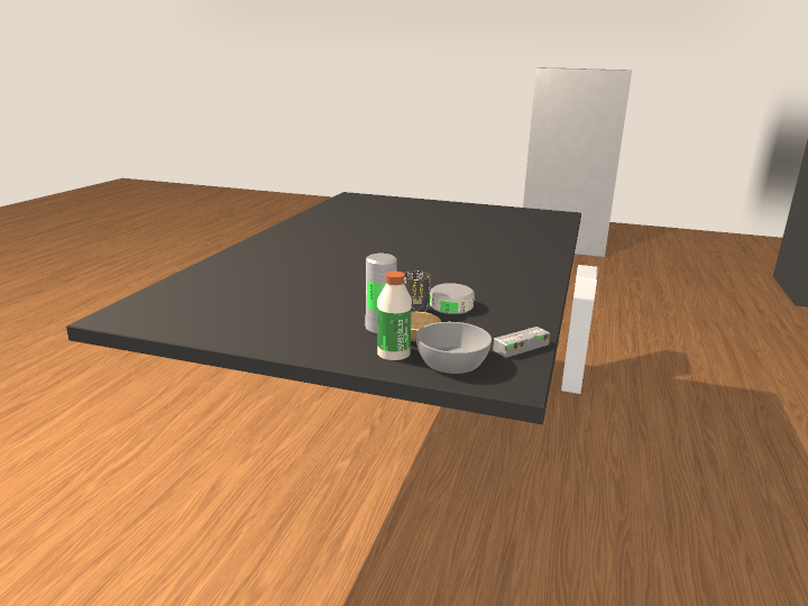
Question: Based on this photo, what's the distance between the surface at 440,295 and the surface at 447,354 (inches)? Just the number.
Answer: 10

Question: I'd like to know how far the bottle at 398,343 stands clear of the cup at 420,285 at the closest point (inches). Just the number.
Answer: 5

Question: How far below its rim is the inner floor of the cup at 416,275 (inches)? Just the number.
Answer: 3

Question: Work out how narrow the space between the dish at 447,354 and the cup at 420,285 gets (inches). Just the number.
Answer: 5

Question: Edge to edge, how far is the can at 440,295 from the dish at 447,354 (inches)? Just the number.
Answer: 5

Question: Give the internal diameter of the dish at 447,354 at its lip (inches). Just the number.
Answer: 4

